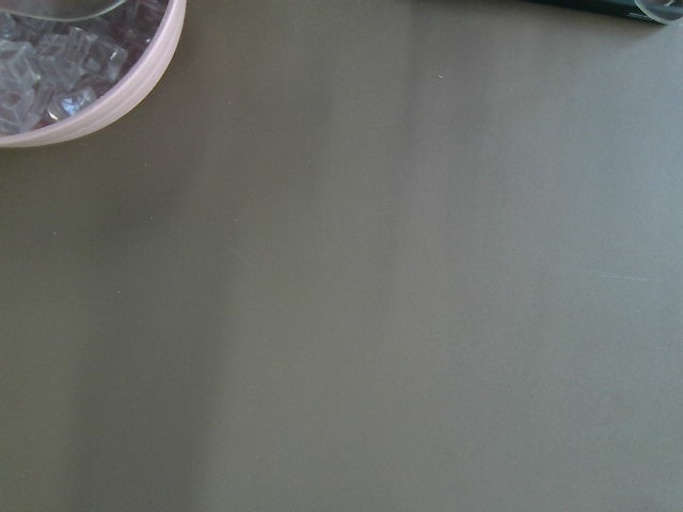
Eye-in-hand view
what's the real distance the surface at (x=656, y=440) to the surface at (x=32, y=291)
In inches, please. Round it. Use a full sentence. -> The segment joining the surface at (x=656, y=440) and the surface at (x=32, y=291) has a length of 18 inches.
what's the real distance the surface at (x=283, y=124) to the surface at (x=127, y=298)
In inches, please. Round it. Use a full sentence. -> The segment joining the surface at (x=283, y=124) and the surface at (x=127, y=298) has a length of 6 inches.
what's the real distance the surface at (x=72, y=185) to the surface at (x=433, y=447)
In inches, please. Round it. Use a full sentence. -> The segment joining the surface at (x=72, y=185) and the surface at (x=433, y=447) has a length of 12 inches.
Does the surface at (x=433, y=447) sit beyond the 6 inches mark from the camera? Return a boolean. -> true
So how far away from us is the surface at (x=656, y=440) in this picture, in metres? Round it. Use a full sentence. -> In this image, the depth of the surface at (x=656, y=440) is roughly 0.36 metres.
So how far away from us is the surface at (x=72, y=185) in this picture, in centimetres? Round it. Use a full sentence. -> In camera coordinates, the surface at (x=72, y=185) has a depth of 33 centimetres.
